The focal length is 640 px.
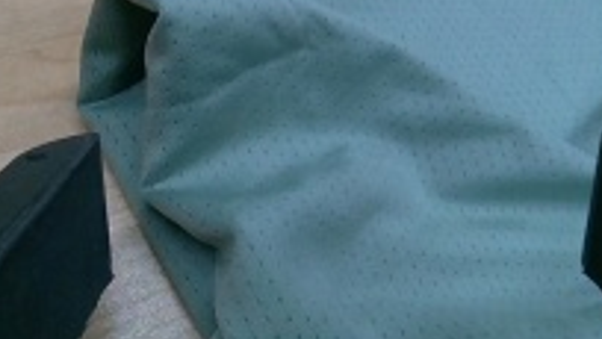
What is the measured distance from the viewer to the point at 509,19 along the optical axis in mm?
175

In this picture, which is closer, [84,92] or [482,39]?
[84,92]

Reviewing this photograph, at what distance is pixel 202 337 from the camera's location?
119mm

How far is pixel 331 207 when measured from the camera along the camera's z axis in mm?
126

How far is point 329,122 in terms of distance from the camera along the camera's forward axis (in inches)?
5.38

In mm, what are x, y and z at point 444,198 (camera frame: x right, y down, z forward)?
(31, 6, 143)

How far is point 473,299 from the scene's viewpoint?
0.13m

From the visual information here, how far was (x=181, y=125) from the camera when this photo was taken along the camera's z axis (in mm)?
115

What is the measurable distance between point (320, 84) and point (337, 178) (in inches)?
0.78

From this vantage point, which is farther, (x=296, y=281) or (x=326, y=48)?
(x=326, y=48)

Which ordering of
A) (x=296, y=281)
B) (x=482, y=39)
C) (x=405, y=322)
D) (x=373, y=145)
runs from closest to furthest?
(x=296, y=281) < (x=405, y=322) < (x=373, y=145) < (x=482, y=39)

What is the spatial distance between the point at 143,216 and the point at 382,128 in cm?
5.6

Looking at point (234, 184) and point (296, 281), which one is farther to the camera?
point (234, 184)

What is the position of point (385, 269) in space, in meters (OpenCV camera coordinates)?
(0.016, 0.019, 0.127)

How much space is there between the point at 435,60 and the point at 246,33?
0.206 ft

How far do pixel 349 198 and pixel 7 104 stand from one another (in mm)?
72

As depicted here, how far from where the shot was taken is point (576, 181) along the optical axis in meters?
0.15

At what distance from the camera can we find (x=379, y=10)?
0.533 feet

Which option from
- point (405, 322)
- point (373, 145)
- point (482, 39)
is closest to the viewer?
point (405, 322)

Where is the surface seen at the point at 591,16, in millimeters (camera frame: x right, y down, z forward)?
(84, -45, 186)

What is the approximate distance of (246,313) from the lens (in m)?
0.10

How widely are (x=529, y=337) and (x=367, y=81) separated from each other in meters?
0.06
